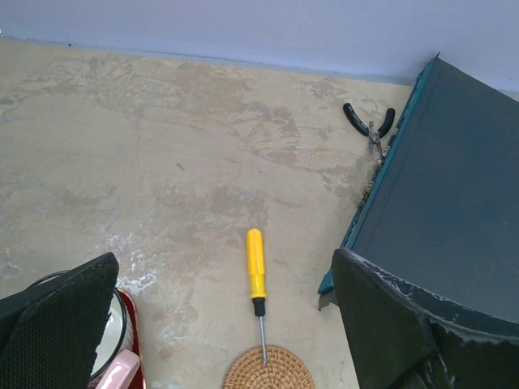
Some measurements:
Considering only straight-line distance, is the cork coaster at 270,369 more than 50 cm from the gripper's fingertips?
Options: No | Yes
No
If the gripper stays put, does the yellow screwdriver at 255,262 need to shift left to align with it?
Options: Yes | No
Yes
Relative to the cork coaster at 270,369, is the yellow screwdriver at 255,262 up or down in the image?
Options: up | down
up
